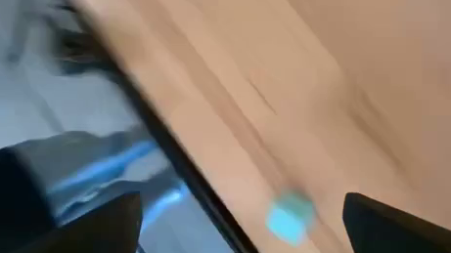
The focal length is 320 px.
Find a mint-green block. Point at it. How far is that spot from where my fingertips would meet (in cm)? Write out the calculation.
Where the fingertips would meet: pixel (248, 202), depth ≈ 10.9 cm
Mint-green block: pixel (293, 214), depth ≈ 31.1 cm
Ahead = object depth − fingertip depth = 31.1 − 10.9 = 20.2 cm
Right of the fingertips ≈ 6.3 cm
Down from the fingertips ≈ 4.7 cm
Distance = √(ahead² + right² + down²) = √(20.2² + 6.3² + 4.7²) = 21.7 cm
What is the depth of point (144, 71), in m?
0.379
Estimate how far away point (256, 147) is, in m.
0.314
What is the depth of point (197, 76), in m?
0.332
